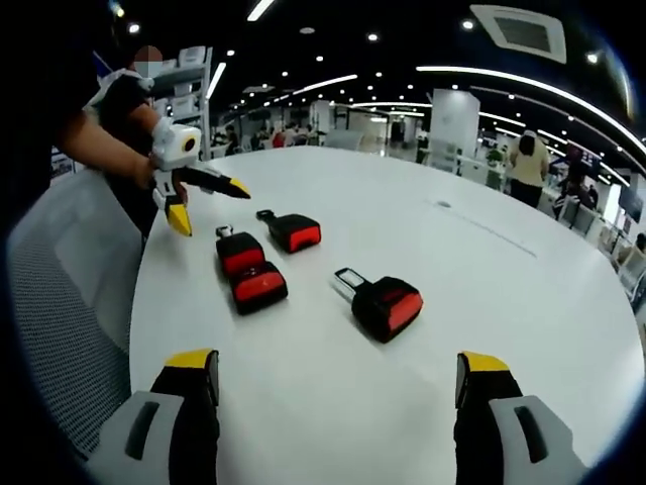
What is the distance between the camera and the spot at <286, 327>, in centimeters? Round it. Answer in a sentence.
Relative to the camera, the spot at <286, 327> sits at a depth of 18 centimeters.

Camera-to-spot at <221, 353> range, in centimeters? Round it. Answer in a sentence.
The range from the camera to the spot at <221, 353> is 15 centimeters.

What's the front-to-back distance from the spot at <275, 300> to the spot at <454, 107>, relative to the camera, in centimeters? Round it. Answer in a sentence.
Depth-wise, the spot at <454, 107> exceeds the spot at <275, 300> by 302 centimeters.

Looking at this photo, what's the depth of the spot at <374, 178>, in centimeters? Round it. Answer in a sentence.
Judging by eye, the spot at <374, 178> is 66 centimeters from the camera.

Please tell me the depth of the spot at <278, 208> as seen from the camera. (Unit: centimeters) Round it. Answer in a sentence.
Along the camera's viewing axis, the spot at <278, 208> is 41 centimeters out.

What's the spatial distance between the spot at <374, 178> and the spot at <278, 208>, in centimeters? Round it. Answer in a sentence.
Going straight from the spot at <374, 178> to the spot at <278, 208> covers 38 centimeters.

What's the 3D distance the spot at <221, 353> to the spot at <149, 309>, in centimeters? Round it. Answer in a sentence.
The vector from the spot at <221, 353> to the spot at <149, 309> has a length of 12 centimeters.

